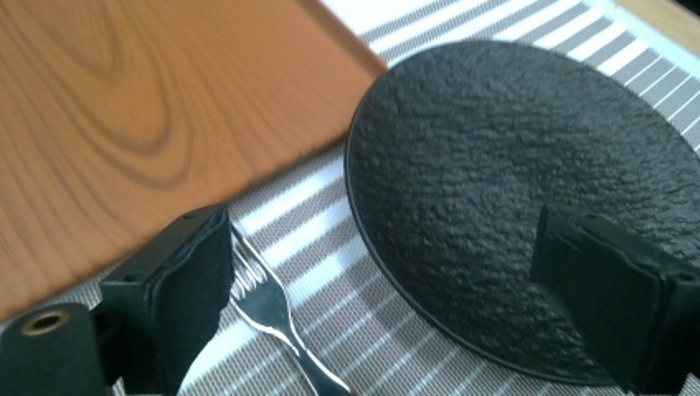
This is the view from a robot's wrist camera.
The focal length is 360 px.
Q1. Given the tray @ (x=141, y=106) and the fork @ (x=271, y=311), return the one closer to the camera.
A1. The fork.

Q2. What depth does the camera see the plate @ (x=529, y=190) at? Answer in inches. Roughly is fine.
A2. 8 in.

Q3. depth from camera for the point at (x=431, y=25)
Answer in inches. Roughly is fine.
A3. 11 in.

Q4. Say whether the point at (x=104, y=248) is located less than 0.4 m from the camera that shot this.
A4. Yep.

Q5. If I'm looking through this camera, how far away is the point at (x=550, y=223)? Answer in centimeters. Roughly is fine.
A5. 9 cm.

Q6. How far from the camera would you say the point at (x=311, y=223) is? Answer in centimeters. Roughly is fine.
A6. 19 cm.

